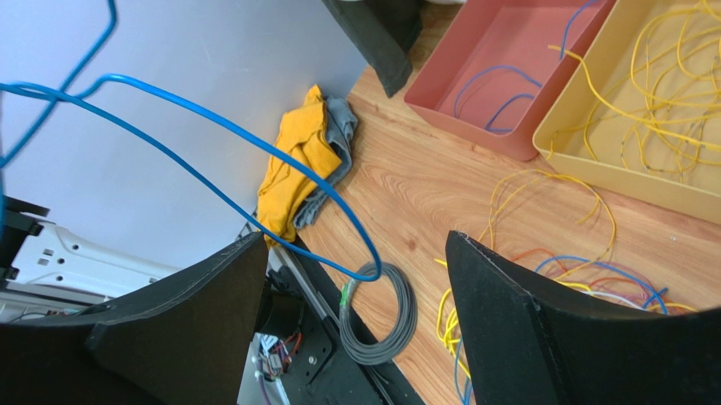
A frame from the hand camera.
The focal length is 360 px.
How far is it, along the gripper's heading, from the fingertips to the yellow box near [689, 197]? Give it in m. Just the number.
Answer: 0.077
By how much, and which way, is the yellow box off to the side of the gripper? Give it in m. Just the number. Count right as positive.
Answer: +0.229
